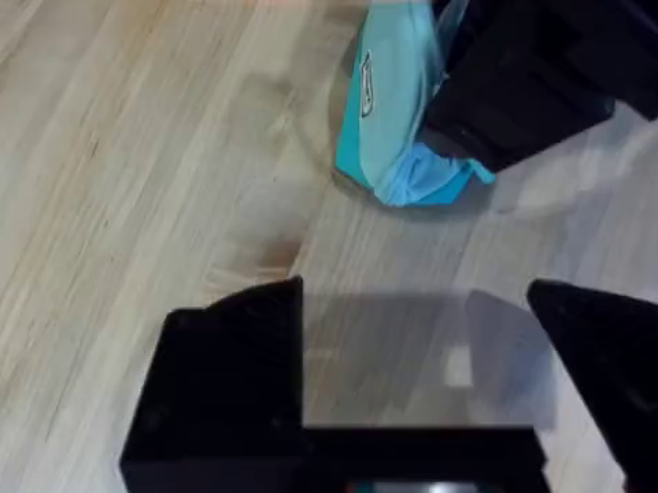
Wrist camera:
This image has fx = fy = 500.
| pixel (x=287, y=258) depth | 30.0 centimeters |
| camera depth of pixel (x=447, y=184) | 28.3 centimeters |
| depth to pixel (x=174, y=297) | 29.4 centimeters |
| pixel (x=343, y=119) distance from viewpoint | 31.4 centimeters |
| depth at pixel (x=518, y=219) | 30.6 centimeters |
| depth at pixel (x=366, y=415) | 28.3 centimeters |
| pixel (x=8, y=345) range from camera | 28.8 centimeters |
